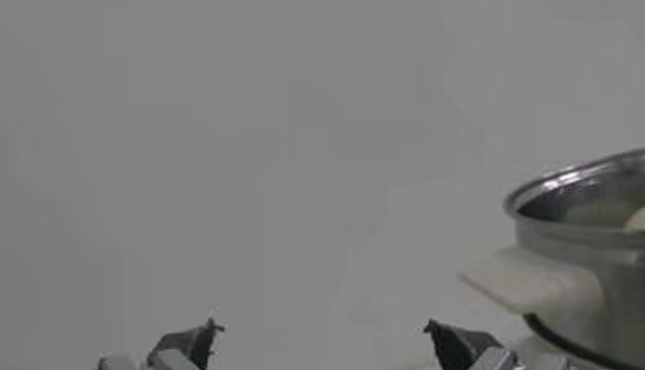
> Please tell me the depth of the surface at (438, 156) as seen from the camera. In mm, please. Roughly is fine. Leave out the unit.
654
> How far into the scene is the surface at (578, 57), counting from the camera? In mm, please. Roughly is fine. Leave out the unit.
658
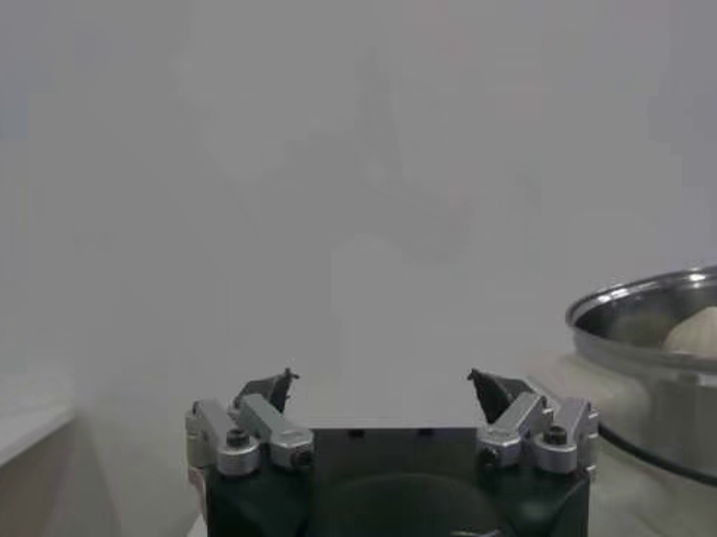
> Please tell me the depth of the surface at (94, 313) as seen from the camera. In mm, please. Roughly is fine. Leave out the unit.
649
> How far into the scene is the surface at (501, 25), counting from the camera? In mm, please. Roughly is fine. Leave out the unit.
610
